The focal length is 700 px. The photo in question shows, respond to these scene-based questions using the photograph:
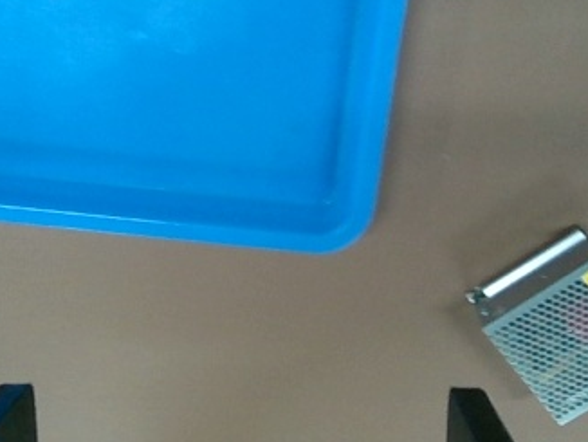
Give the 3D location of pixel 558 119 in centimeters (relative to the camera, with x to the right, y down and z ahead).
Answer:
(18.2, -7.0, 47.9)

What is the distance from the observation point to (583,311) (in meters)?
0.498

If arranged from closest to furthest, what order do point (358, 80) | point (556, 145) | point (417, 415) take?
point (358, 80) < point (556, 145) < point (417, 415)

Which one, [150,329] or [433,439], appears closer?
[150,329]

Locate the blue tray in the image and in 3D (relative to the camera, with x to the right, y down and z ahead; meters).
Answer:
(136, 18), at (-0.104, -0.133, 0.449)

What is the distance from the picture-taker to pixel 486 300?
520mm

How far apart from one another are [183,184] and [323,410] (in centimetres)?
22.2

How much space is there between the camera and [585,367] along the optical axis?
51.8 centimetres

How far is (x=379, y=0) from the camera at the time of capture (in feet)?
1.388

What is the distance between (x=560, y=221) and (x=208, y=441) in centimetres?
33.1

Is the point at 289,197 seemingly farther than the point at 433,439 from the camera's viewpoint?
No

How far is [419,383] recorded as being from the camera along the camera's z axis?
1.867 feet

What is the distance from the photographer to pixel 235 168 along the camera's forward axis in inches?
19.37

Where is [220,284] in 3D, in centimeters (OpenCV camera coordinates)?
(-5.5, 4.7, 53.3)

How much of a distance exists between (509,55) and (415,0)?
74 millimetres

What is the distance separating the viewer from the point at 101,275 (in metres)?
0.530

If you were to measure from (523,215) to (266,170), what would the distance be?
0.621 feet

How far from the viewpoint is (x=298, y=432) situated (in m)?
0.589
